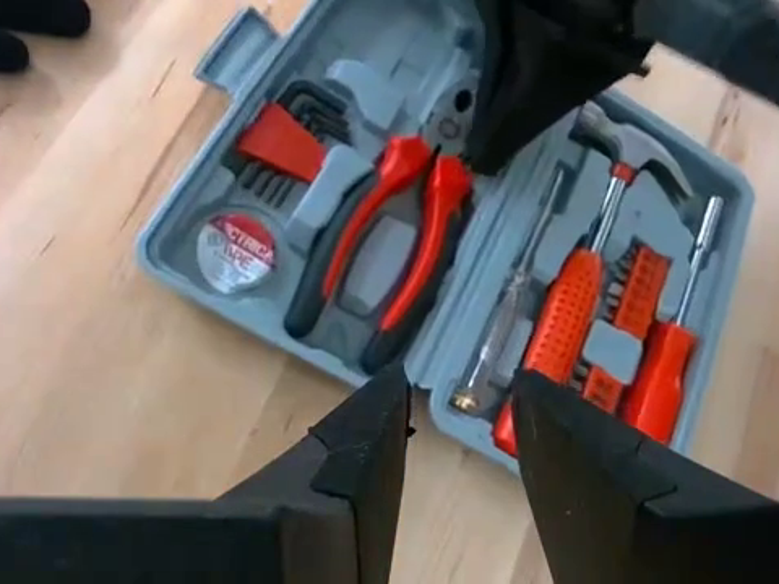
Query: Is the gap between the fingertips and the hammer at (624, 154) smaller than 100 millimetres?
Result: No.
Query: Quick one: lateral offset from the jaws to the screwdriver at (659, 382)? A rough figure will do. Tell me briefly.
Result: Roughly 109 millimetres right for the screwdriver at (659, 382).
Query: Along the gripper's forward direction, how far do the fingertips have left to the whole case at (443, 227)? A rough figure will do. Tell me briefly.
Result: 137 millimetres from the fingertips.
Query: Is the small round tape measure at (237, 252) leftward or rightward of the gripper? Tell me briefly.
Result: Going by the photo, left.
Query: if the hand moves 270 millimetres straight ahead, does it still fall short of the screwdriver at (659, 382)
Result: No.
Query: Would the hand remain short of the small round tape measure at (237, 252) following a 70 millimetres forward move along its axis?
Result: Yes.
